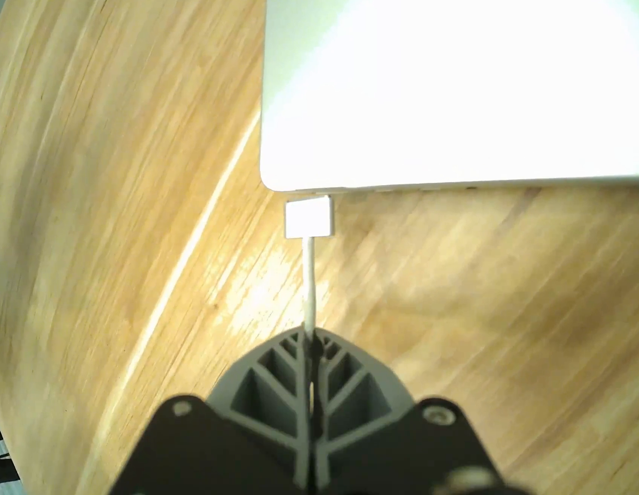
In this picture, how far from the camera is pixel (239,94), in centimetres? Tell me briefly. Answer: Pixel (239,94) appears at a camera distance of 16.3 centimetres.
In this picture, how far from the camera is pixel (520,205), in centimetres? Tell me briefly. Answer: Pixel (520,205) appears at a camera distance of 11.0 centimetres.
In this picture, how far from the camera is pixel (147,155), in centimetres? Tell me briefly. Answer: Pixel (147,155) appears at a camera distance of 19.5 centimetres.
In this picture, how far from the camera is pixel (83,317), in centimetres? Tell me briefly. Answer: Pixel (83,317) appears at a camera distance of 23.0 centimetres.
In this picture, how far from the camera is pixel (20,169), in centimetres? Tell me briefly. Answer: Pixel (20,169) appears at a camera distance of 29.1 centimetres.
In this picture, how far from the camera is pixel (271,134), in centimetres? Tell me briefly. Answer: Pixel (271,134) appears at a camera distance of 13.3 centimetres.
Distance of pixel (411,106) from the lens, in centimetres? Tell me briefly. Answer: From the lens, pixel (411,106) is about 10.9 centimetres away.
